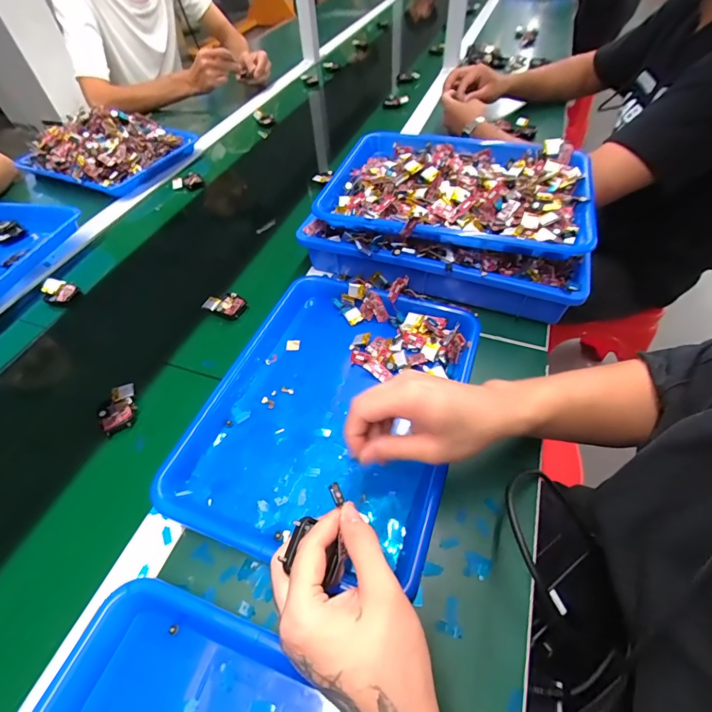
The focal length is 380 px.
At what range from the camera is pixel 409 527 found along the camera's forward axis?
0.342 metres

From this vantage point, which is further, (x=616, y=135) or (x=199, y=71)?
(x=199, y=71)

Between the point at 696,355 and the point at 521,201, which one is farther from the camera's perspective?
the point at 521,201

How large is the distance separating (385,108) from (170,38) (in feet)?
2.258

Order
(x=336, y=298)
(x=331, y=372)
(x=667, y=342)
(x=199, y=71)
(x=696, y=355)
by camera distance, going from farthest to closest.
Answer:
1. (x=667, y=342)
2. (x=199, y=71)
3. (x=336, y=298)
4. (x=331, y=372)
5. (x=696, y=355)

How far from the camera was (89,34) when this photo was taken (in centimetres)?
89.0

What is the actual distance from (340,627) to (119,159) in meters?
0.853

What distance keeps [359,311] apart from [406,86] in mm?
900

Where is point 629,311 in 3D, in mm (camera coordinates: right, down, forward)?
(609, -99, 852)

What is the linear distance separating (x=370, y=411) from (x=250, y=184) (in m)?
1.321

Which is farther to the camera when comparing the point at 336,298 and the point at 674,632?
the point at 336,298

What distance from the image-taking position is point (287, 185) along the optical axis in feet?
4.563

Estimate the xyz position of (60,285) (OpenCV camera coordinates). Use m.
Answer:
(-0.432, -0.103, 0.560)

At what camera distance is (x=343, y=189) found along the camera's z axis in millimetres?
526

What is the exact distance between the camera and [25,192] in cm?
80.9

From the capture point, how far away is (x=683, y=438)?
274 mm

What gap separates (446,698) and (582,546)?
0.203 meters

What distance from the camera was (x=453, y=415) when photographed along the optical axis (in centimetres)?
28.5

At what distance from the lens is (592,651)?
346mm

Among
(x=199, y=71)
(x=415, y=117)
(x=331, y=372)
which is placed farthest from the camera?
(x=415, y=117)

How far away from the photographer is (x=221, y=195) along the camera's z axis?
123.9cm

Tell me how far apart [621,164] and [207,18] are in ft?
4.012

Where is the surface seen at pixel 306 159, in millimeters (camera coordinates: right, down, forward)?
(-171, -682, 1327)
